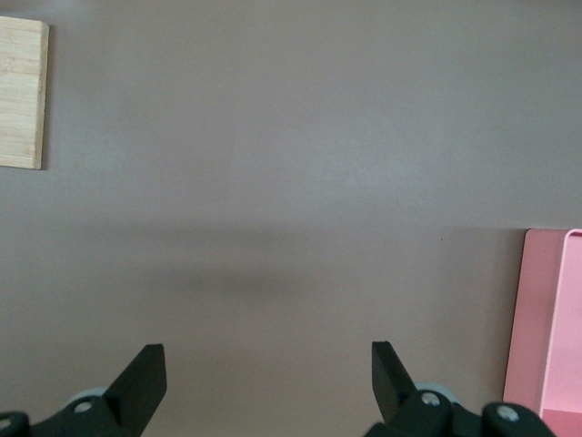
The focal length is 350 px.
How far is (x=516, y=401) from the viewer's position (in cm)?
54.8

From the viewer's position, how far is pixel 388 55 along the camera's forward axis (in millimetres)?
557

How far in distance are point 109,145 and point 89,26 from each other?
0.640 feet

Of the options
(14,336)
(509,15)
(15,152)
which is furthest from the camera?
(14,336)

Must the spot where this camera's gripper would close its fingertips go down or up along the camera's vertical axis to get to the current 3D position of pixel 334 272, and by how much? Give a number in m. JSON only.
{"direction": "down", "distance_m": 0.028}

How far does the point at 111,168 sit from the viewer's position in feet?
1.938

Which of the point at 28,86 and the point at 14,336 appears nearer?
the point at 28,86

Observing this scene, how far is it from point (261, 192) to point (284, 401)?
364mm

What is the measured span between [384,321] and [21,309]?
2.081 ft

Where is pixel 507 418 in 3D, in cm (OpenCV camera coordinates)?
(5.7, 5.3, 9.3)

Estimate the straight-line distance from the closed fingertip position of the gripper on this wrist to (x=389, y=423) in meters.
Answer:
0.080

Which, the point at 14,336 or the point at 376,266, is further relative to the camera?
the point at 14,336

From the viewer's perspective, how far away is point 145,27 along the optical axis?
571mm

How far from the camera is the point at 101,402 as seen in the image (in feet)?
0.343

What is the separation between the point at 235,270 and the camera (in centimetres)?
59.5

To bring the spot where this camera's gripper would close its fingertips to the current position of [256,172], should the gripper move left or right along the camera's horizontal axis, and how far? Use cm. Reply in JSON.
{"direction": "left", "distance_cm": 4.9}

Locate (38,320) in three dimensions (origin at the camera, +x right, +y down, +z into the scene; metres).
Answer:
(-0.451, 0.179, 0.616)

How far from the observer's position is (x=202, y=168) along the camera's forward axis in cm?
58.4

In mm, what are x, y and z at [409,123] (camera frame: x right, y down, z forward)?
(187, -155, 563)

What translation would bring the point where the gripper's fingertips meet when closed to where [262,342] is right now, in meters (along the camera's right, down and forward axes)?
(-0.042, 0.150, 0.438)

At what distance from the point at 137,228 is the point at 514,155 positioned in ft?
2.071

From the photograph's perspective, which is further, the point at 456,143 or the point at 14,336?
the point at 14,336

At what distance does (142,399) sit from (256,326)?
1.600ft

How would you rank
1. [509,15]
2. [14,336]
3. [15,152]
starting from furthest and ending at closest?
1. [14,336]
2. [15,152]
3. [509,15]

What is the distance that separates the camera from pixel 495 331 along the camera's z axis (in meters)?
0.583

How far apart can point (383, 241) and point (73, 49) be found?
60.5 centimetres

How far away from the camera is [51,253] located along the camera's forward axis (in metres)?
0.605
